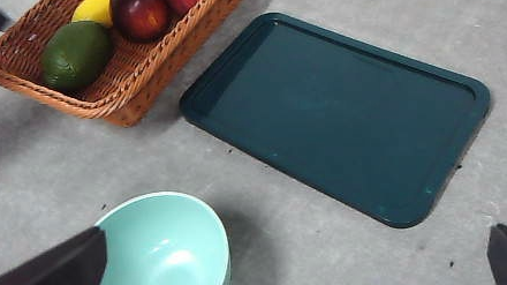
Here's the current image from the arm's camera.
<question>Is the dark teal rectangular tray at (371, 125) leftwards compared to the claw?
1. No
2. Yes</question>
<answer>1</answer>
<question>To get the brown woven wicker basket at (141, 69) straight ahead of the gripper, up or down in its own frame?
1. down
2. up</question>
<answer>1</answer>
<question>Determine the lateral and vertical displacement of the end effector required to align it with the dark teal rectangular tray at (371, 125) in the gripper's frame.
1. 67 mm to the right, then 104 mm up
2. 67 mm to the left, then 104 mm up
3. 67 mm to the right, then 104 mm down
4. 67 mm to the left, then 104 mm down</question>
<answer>3</answer>
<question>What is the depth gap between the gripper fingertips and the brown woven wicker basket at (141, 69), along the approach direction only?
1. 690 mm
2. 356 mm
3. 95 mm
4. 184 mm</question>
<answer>2</answer>
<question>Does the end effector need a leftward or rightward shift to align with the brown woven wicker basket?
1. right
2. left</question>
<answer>2</answer>
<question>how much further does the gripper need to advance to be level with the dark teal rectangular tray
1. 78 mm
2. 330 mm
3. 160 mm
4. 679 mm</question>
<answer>2</answer>
